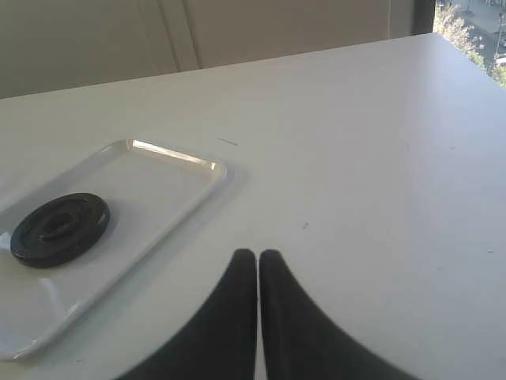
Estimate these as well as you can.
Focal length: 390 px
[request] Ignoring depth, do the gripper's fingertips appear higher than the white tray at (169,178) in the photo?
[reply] No
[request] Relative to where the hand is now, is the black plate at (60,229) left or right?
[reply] Left
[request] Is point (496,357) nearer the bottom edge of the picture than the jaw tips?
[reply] Yes
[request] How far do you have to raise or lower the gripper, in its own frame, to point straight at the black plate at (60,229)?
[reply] Down 106 millimetres
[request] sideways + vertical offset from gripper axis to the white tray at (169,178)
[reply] Left 89 millimetres and down 84 millimetres
